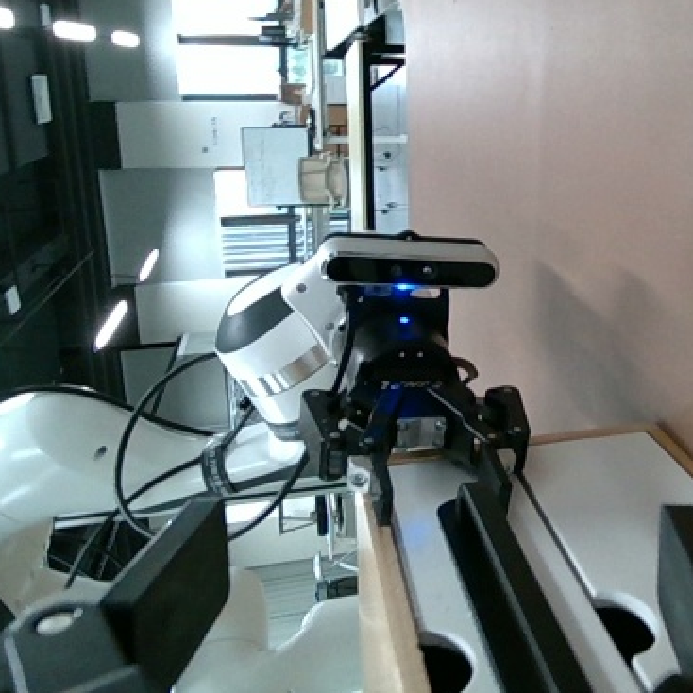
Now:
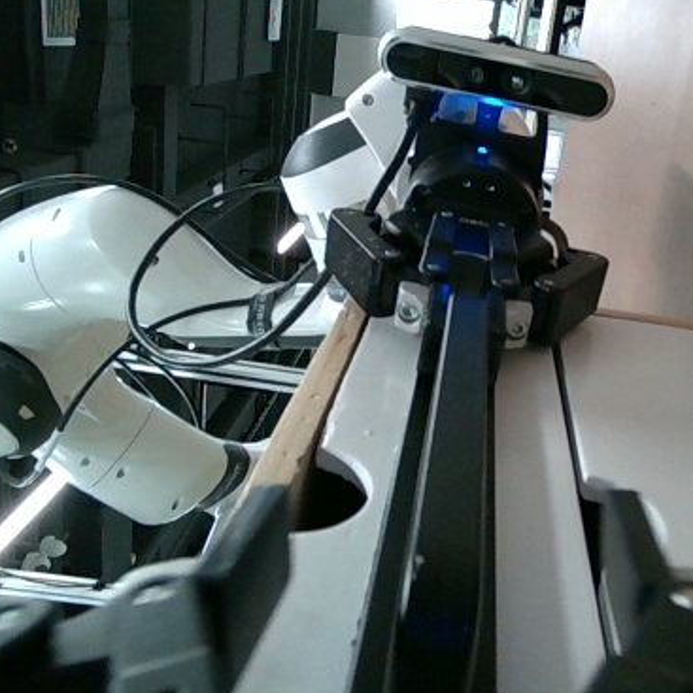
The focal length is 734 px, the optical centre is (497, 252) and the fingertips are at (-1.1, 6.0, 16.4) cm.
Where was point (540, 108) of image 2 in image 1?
[445, 286]
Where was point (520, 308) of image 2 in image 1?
[505, 455]
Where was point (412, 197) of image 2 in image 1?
[360, 372]
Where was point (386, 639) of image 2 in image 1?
out of view
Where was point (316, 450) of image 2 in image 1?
[419, 633]
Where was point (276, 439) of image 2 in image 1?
[392, 636]
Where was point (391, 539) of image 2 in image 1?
[517, 689]
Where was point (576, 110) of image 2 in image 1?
[472, 283]
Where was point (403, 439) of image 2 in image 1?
[471, 603]
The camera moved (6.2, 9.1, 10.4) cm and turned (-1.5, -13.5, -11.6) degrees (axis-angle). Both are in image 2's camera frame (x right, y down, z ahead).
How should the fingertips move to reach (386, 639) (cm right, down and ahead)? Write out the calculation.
Same point in image 1: out of view, so can't triangulate
Depth by eye ≈ 14.9 cm
Right of the camera = (x - centre x) × depth / focal length = (386 - 497) × 14.9 / 734 = -2.3 cm
Down from the camera = (y - centre y) × depth / focal length = (639 - 252) × 14.9 / 734 = 7.9 cm
Offset = (right, down, depth) - fingertips = (-2.3, 7.9, 14.9) - (-1.1, 6.0, 16.4) = (-1.2, 1.9, -1.5) cm
Is that point where the fingertips would close? maybe
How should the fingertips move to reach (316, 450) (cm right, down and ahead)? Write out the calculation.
Same point in image 1: (419, 633)
Lens distortion: small
With the camera's turn undone = (419, 633) rotated by (1.5, 13.5, 11.6) degrees = (520, 600)
Shift in x = 520 - 316 = 204 px
Pixels from centre = 520 - 497 = 23 px
Depth = (focal length × move right - pixels from centre × move ahead) / shift = (734 × 6.2 - 23 × 10.4) / 204 = (4550.8 - 239.2) / 204 = 4311.6 / 204 = 21.1 cm
Right of the camera = (x - centre x) × depth / focal length = (316 - 497) × 21.1 / 734 = -5.2 cm
Down from the camera = (y - centre y) × depth / focal length = (450 - 252) × 21.1 / 734 = 5.7 cm
Offset = (right, down, depth) - fingertips = (-5.2, 5.7, 21.1) - (-1.1, 6.0, 16.4) = (-4.1, -0.3, 4.7) cm
Is that point where the fingertips would close? no
